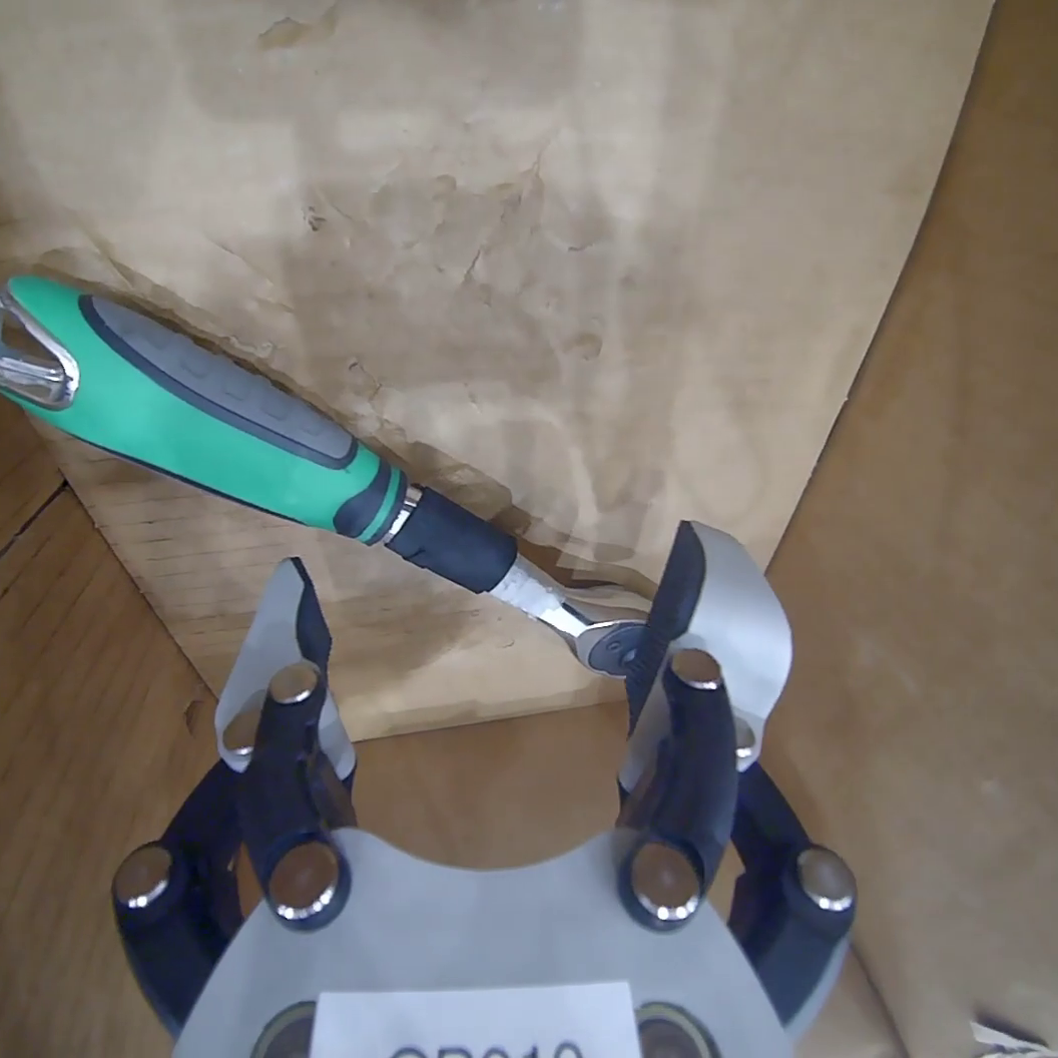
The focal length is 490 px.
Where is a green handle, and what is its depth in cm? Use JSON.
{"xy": [132, 387], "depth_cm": 9.1}
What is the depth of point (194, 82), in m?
0.077
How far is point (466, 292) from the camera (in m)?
0.108
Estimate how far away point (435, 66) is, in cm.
8.2
